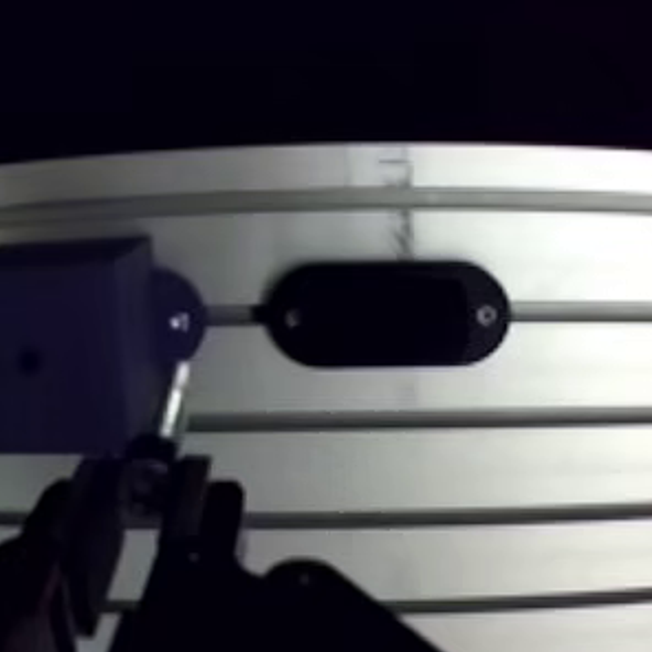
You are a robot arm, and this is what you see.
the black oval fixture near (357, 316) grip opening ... 4.4cm
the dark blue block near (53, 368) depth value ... 30.7cm
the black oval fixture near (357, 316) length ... 10.8cm
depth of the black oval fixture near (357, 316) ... 35.4cm
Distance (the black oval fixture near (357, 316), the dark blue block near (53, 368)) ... 12.8cm
